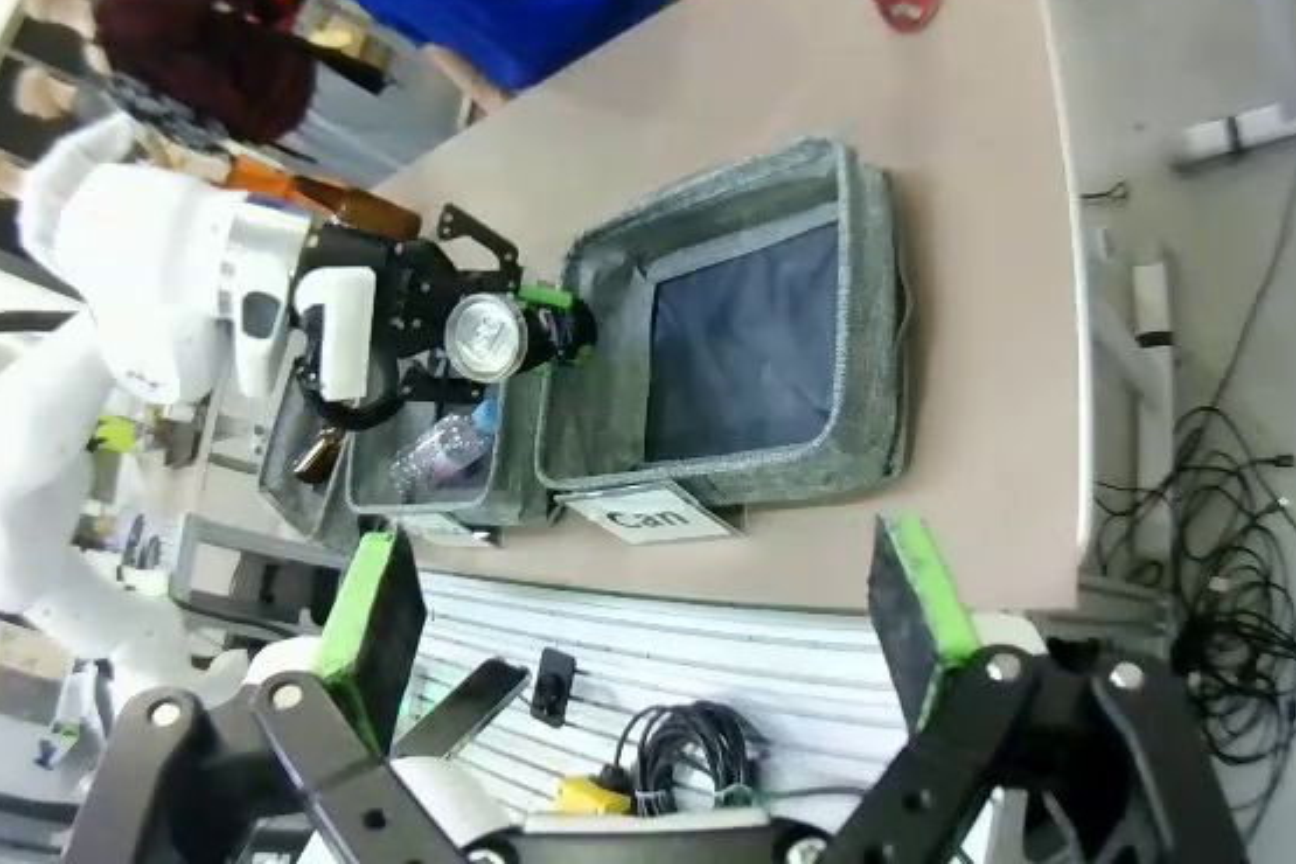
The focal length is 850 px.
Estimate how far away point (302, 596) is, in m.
2.62
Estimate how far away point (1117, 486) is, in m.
1.07
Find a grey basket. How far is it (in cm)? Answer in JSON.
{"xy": [722, 216], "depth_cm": 64.7}
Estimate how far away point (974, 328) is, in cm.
49.6
